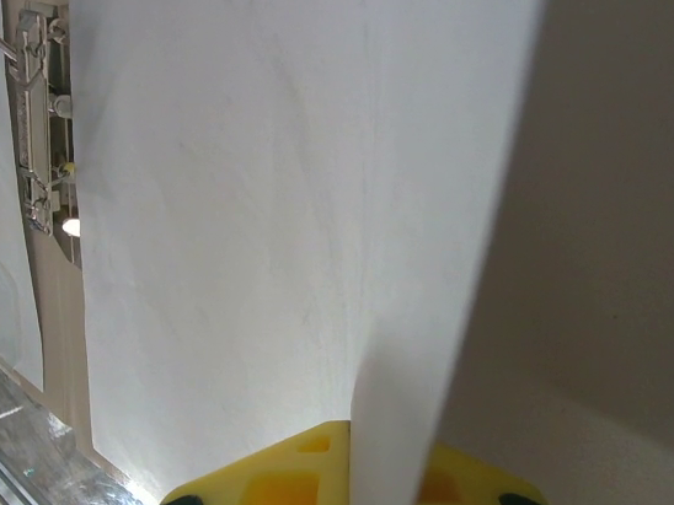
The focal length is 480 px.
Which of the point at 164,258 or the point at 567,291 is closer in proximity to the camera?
the point at 567,291

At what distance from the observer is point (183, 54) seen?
0.473 ft

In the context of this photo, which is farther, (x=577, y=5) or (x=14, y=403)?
(x=14, y=403)

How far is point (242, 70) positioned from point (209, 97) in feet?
0.051

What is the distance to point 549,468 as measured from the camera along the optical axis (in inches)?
4.22

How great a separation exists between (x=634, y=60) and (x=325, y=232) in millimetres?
77

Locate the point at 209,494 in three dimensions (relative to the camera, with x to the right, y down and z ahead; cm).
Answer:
(-1.7, 3.2, 6.3)

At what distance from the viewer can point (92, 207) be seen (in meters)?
0.192

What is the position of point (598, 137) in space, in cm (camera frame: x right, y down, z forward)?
(4.8, -2.1, 8.7)

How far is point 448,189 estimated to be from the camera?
10.5 cm

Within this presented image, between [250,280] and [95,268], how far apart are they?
0.301ft

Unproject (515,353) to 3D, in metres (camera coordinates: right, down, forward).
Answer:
(0.040, 0.022, 0.106)

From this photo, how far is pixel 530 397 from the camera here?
0.106 meters

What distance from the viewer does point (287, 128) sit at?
0.421 feet

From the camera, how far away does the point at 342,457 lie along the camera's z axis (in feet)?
0.239

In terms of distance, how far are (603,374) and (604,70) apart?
0.059m

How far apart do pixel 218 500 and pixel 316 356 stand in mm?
79

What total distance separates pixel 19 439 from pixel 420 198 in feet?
1.080

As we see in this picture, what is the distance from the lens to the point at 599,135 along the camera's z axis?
8.7 centimetres

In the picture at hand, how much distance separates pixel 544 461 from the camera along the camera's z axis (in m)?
0.107

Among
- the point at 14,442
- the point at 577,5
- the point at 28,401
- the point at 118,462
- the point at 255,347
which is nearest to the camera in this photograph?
the point at 577,5

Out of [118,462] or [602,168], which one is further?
[118,462]

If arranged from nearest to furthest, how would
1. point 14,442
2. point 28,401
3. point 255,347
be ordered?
point 255,347
point 28,401
point 14,442
